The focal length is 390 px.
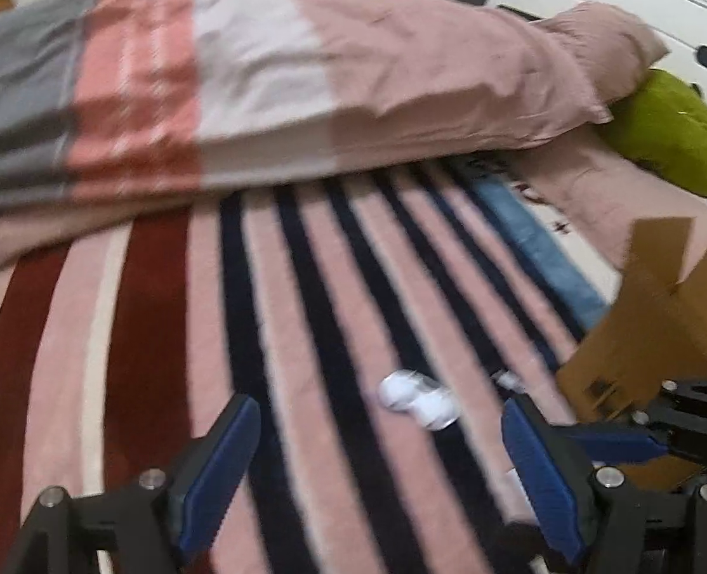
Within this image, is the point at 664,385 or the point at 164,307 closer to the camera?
the point at 664,385

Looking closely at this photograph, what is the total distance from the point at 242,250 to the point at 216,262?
0.107 feet

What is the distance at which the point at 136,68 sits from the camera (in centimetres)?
35.6

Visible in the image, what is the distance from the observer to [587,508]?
6.0 centimetres

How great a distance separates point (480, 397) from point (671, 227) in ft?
0.751

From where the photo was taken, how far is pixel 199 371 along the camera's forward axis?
285 mm

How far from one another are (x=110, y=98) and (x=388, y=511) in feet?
1.569

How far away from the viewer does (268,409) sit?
27.3 cm

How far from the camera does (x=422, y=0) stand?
495 millimetres

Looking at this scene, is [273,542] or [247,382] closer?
[273,542]

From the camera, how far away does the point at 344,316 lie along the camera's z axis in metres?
0.350

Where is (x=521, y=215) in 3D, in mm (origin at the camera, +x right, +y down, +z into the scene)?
(244, -106, 526)

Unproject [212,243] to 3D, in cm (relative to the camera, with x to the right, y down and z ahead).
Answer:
(-15.1, -4.7, 39.7)

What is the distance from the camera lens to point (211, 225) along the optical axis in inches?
16.40

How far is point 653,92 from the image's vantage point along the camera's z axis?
508mm

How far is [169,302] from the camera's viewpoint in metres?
0.330

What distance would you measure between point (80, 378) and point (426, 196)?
0.467m

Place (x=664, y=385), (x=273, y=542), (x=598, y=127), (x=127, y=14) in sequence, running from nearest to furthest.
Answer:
(x=664, y=385)
(x=273, y=542)
(x=127, y=14)
(x=598, y=127)

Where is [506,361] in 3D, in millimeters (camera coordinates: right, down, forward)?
(140, 69, 334)

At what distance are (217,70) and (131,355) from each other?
330 millimetres

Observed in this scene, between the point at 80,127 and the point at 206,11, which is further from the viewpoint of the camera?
the point at 206,11

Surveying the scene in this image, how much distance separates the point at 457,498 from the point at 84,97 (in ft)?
1.734

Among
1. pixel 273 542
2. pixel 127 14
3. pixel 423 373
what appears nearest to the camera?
pixel 273 542
